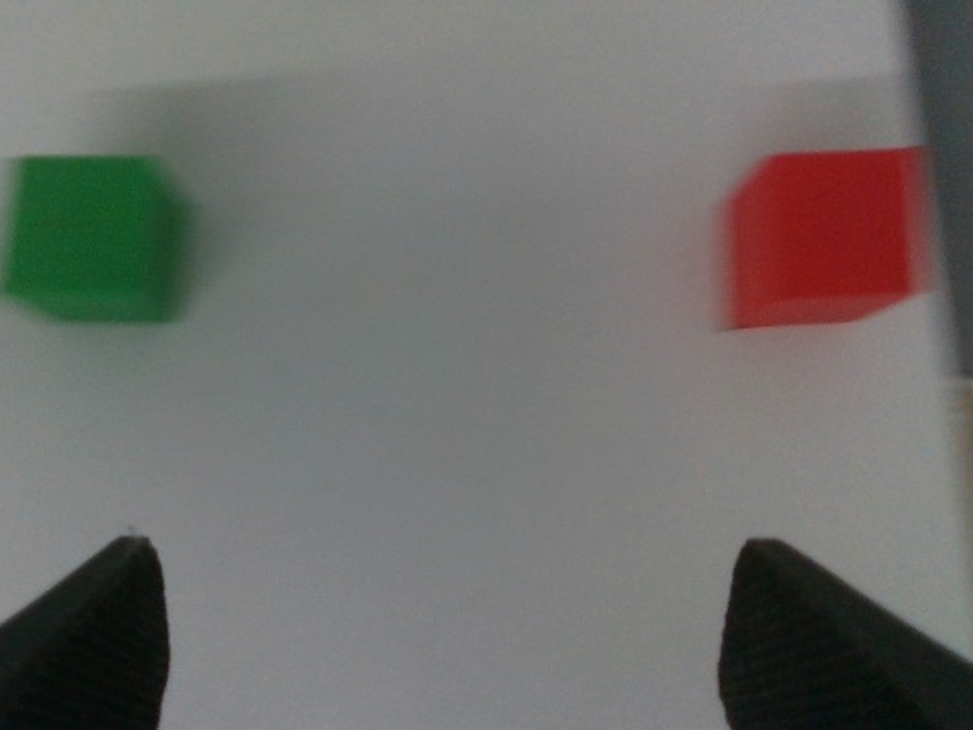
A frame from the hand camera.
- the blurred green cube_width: 7 cm.
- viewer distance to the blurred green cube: 32 cm.
